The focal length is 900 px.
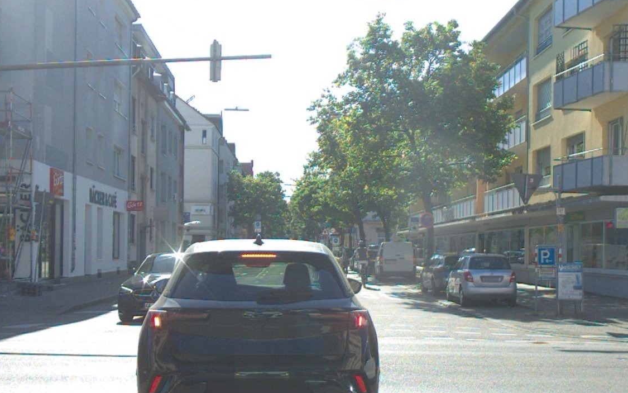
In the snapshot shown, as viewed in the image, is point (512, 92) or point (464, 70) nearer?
point (464, 70)

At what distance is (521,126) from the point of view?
41.9m

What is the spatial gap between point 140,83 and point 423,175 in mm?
17320

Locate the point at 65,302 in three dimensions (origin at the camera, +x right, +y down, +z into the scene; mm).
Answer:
(-6919, 2794, 24792)

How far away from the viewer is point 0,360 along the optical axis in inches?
443

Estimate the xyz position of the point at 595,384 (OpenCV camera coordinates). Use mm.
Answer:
(3133, 1985, 9986)

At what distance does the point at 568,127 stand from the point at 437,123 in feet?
18.2

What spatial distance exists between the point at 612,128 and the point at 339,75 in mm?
11286

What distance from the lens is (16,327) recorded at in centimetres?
1713

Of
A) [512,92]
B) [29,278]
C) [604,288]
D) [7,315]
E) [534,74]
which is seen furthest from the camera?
[512,92]

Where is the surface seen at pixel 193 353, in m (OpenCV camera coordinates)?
(-0.84, 1.03, 6.19)

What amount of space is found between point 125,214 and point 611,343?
31.0 meters

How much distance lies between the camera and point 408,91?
3475 centimetres

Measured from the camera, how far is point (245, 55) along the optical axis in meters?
20.7

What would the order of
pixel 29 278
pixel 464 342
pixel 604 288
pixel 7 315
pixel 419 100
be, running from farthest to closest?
pixel 419 100, pixel 604 288, pixel 29 278, pixel 7 315, pixel 464 342

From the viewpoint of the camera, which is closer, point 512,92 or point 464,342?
point 464,342

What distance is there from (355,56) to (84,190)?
12130mm

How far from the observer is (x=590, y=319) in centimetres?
2100

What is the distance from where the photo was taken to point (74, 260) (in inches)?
1264

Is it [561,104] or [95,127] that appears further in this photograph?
[95,127]

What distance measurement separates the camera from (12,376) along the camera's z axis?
32.7ft

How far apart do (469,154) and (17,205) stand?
17658 millimetres

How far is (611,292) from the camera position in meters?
30.4
